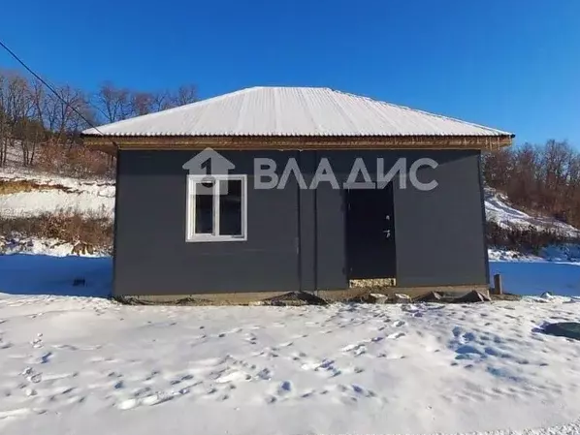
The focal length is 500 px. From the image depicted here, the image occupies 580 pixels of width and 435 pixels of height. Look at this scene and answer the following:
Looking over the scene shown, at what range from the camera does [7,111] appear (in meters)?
38.6

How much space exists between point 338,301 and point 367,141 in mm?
2818

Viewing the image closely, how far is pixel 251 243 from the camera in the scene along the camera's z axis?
8688mm

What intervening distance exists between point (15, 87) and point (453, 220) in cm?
4022

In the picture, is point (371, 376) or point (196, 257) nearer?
point (371, 376)

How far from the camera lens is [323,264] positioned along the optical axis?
8764mm

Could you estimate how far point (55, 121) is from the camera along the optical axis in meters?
40.2

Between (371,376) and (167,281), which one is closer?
(371,376)

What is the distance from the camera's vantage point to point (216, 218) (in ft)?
28.9

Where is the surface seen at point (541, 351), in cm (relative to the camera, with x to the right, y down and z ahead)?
(276, 145, 547)

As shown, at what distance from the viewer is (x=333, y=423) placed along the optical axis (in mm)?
3871

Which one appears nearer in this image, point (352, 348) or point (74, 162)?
point (352, 348)

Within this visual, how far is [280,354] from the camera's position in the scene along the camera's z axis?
18.2ft

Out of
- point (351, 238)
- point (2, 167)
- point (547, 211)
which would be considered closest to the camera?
point (351, 238)

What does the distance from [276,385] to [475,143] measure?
6.06 metres

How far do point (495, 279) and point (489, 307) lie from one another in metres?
1.26

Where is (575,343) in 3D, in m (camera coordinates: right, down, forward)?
(3.30, 1.44, 5.74)

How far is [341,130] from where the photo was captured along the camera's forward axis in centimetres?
877

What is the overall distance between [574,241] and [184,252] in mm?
23733

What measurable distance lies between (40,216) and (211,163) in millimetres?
17403

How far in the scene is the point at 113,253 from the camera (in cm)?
853

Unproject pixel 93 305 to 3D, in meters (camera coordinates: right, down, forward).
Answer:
(-3.14, 1.39, 8.29)

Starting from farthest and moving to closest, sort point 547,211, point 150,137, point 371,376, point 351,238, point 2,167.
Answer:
point 547,211
point 2,167
point 351,238
point 150,137
point 371,376
